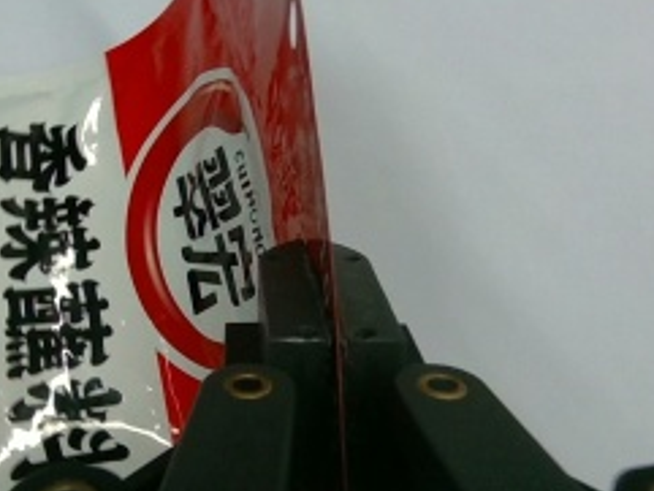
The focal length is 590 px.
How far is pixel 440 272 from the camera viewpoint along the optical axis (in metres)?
0.216

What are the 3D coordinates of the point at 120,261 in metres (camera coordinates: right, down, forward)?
(-0.063, 0.005, 0.174)

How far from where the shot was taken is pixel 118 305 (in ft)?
0.555

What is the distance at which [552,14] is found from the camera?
0.973ft

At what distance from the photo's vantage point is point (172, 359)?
16.8 cm

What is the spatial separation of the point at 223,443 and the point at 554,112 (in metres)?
0.247

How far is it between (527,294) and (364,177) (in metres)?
0.073

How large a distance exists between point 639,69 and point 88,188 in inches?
10.23

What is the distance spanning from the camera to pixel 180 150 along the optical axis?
0.603ft

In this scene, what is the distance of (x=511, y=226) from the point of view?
0.235 meters

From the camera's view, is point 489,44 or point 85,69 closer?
point 85,69

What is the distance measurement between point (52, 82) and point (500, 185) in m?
0.173

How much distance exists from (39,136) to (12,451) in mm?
98

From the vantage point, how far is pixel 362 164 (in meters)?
0.226

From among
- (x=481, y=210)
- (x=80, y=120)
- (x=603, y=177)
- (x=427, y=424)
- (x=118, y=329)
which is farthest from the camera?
(x=603, y=177)

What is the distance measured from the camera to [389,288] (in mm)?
207

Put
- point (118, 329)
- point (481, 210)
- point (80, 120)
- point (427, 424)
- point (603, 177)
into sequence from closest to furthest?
point (427, 424)
point (118, 329)
point (80, 120)
point (481, 210)
point (603, 177)

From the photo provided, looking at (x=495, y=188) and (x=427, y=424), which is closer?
(x=427, y=424)

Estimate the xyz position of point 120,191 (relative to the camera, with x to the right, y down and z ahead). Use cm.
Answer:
(-6.6, -1.7, 18.3)

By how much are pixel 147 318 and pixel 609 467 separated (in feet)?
0.519

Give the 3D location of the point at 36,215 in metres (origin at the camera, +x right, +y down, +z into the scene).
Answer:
(-0.088, -0.009, 0.171)

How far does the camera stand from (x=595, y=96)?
0.280 m

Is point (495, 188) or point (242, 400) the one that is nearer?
point (242, 400)
